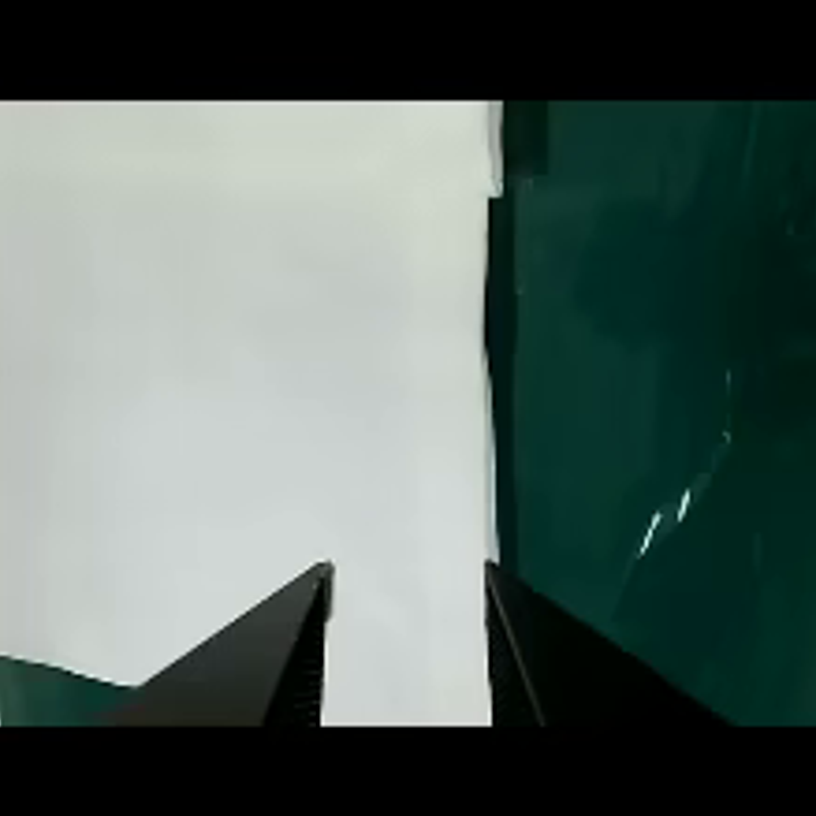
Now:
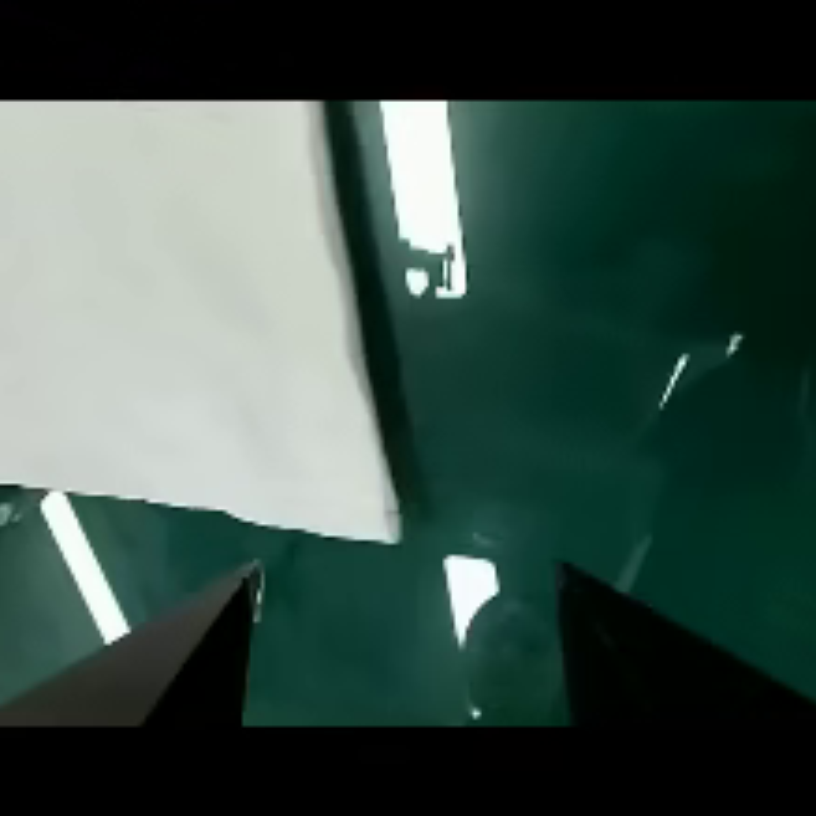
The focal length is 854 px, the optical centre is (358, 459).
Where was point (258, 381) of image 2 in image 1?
[403, 638]
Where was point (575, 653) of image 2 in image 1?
on the gripper
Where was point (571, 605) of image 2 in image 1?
on the gripper
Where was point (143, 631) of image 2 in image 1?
on the gripper
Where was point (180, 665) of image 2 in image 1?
on the gripper
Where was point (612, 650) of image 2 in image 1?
on the gripper
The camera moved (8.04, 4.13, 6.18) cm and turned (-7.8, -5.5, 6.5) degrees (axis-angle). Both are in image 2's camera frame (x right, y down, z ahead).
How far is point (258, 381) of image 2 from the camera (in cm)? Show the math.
Match in image 1: (403, 638)
Lens distortion: small
Without the rotation = (403, 638) rotated by (7.8, 5.5, -6.5) degrees = (498, 510)
Shift in x = 498 − 258 = 240 px
Pixels from centre = 498 − 358 = 140 px
Depth = (focal length × move right − pixels from centre × move ahead) / shift = (854 × 8.04 − 140 × 6.18) / 240 = (6866.16 − 865.2) / 240 = 6000.96 / 240 = 25.0 cm
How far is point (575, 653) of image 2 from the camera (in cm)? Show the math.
Match in image 1: it moves with the camera, so can't triangulate
Depth by eye ≈ 15.2 cm
